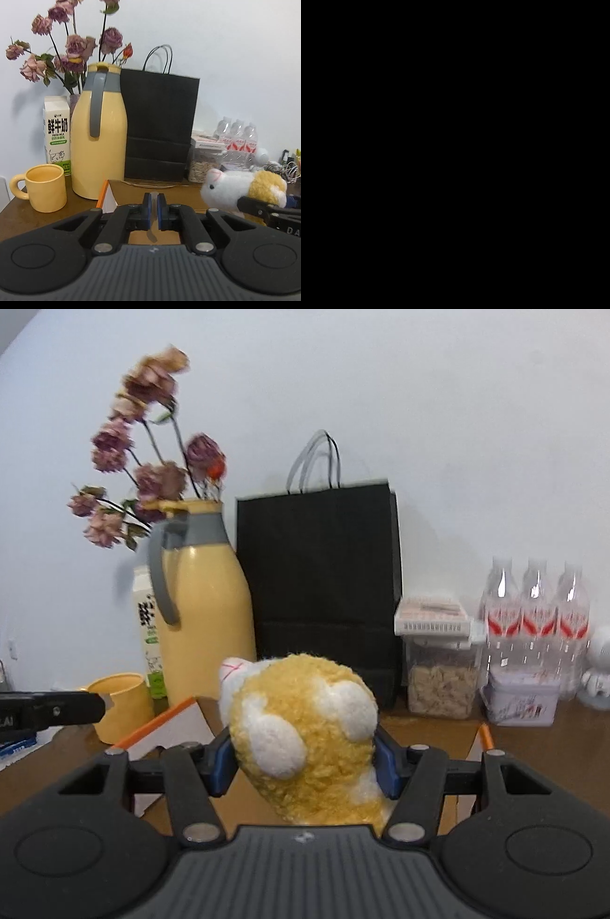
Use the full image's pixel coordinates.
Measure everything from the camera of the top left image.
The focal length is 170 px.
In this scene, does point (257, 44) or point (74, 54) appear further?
point (257, 44)

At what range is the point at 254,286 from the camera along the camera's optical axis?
0.03 meters

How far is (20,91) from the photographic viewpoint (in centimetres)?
52.1

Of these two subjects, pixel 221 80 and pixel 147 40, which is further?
pixel 221 80

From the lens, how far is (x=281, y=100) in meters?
0.59

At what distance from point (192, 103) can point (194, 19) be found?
1.153 ft

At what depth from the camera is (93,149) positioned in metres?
0.35

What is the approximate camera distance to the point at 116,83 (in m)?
0.36

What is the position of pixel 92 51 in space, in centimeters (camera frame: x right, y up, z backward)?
(-14.4, 24.4, -35.7)

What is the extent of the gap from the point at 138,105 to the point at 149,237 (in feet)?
1.14

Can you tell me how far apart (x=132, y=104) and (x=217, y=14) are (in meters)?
0.51

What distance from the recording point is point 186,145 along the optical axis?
0.50 meters

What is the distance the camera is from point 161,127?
49.5cm

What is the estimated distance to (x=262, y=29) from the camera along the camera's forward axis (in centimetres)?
49.2

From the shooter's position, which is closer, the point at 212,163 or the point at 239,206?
the point at 239,206

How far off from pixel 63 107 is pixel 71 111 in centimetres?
2.7

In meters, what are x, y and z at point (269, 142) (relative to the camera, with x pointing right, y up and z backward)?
(0.541, 0.039, -0.653)
